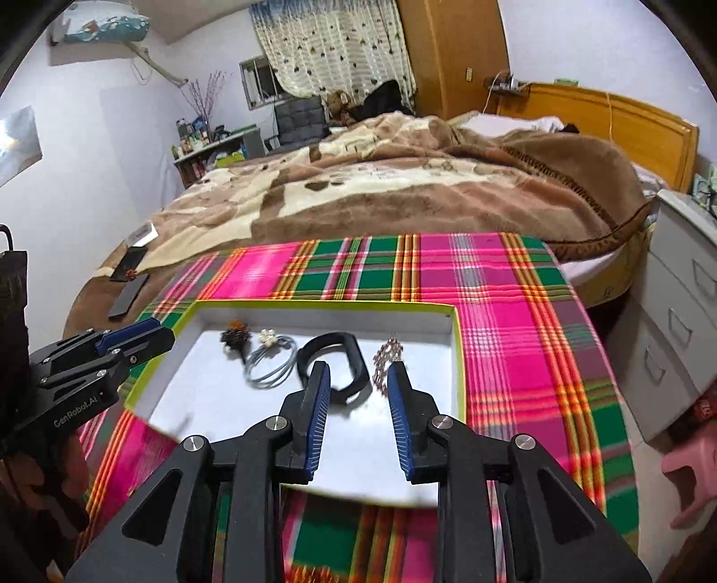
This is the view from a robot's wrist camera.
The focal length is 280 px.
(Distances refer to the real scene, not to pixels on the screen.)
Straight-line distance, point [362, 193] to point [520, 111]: 56.8 inches.
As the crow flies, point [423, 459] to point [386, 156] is 40.6 inches.
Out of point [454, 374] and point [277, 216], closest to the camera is point [454, 374].
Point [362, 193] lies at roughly 25.7 inches from the camera.
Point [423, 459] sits 2.6 inches from the camera.
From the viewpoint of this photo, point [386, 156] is 36.1 inches away.
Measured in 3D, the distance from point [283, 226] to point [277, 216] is 3.5 inches.
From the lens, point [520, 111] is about 46.2 inches away.
